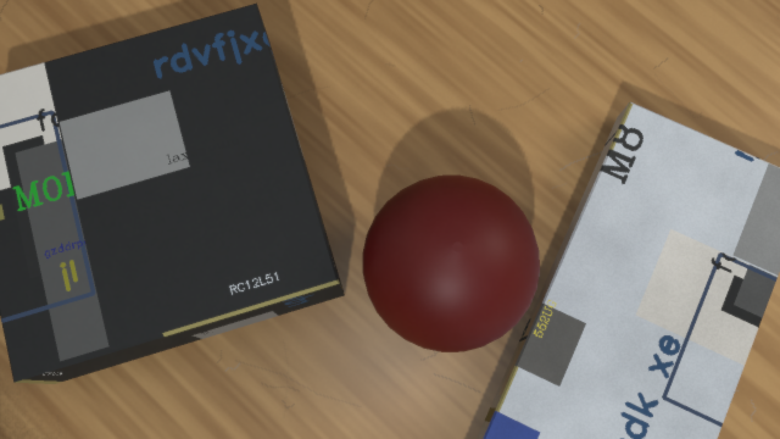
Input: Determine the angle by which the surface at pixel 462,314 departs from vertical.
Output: 50°
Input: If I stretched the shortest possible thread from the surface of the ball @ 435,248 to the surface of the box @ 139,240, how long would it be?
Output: 9mm
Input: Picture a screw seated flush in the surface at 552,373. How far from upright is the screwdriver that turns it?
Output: 0°
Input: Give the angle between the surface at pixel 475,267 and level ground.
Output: 16°
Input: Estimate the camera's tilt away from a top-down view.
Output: 13°
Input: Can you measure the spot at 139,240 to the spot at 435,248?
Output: 113mm
